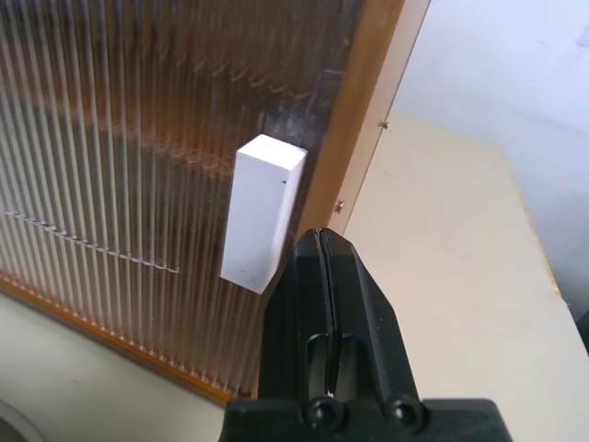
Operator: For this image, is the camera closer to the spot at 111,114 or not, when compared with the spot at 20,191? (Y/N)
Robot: Y
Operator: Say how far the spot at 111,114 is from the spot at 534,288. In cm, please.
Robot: That's roughly 42.0 cm.
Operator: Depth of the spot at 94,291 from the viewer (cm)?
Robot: Its depth is about 21.4 cm.
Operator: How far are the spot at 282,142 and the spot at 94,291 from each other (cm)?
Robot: Around 16.5 cm, point to point.
